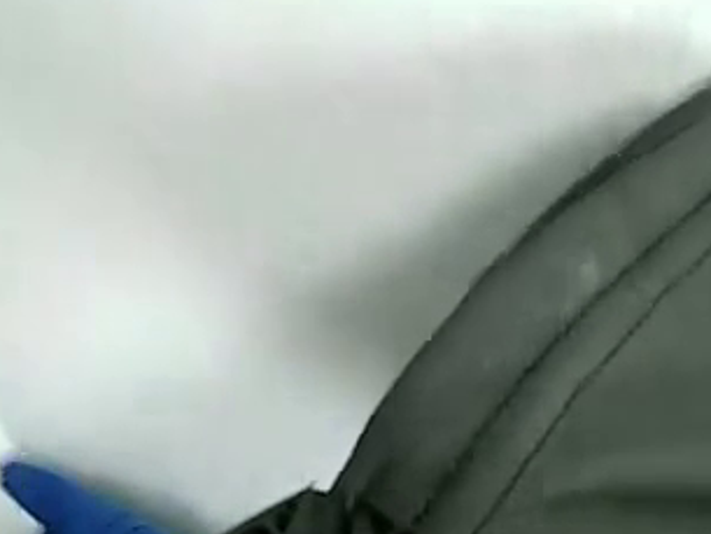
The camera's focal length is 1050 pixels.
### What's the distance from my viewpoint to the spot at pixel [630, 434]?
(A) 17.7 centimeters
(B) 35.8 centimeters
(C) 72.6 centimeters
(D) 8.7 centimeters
A

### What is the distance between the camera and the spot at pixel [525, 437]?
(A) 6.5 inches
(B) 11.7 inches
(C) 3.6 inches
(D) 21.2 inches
A

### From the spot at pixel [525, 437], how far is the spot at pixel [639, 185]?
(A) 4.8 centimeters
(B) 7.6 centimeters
A

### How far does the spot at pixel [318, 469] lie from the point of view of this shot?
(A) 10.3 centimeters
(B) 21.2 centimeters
B

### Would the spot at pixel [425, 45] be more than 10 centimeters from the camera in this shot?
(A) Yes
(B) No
A

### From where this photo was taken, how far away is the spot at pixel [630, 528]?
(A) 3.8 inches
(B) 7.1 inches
B

